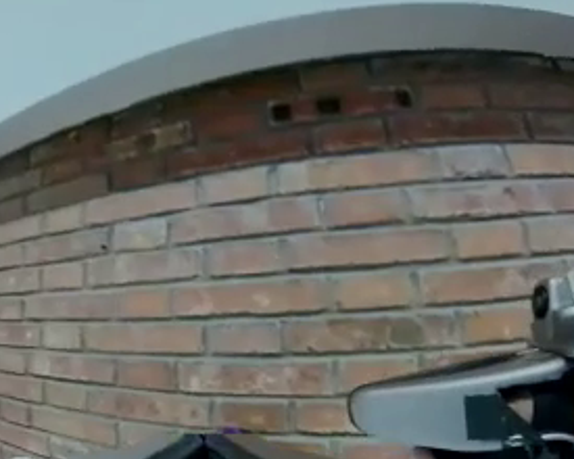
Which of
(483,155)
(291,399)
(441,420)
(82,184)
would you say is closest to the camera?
(441,420)

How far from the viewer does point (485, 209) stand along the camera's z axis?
0.458m

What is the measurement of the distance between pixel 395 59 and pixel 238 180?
33.8cm

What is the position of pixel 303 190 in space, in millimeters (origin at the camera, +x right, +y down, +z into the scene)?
(26, -58, 490)

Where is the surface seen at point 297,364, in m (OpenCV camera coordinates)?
(0.021, 0.190, 0.430)

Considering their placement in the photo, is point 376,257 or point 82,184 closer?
point 376,257

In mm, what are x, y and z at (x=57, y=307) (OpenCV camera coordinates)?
(-438, 143, 486)

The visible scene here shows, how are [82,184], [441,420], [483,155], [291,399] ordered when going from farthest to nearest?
1. [82,184]
2. [483,155]
3. [291,399]
4. [441,420]

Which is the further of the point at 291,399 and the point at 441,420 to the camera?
the point at 291,399

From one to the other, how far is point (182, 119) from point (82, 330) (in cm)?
43.3

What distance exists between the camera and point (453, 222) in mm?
458

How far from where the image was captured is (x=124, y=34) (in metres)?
0.421

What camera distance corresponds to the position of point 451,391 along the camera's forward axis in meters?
0.121

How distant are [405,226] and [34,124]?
2.199 ft

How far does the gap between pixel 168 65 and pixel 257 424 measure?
56.0 cm

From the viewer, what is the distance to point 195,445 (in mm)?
87

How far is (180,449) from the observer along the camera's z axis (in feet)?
0.271

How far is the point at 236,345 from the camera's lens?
442mm

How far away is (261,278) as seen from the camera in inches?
18.37

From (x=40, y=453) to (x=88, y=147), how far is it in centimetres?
67.1

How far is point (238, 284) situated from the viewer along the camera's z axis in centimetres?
46.4

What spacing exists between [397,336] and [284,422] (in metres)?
0.201

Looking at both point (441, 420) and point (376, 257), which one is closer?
point (441, 420)
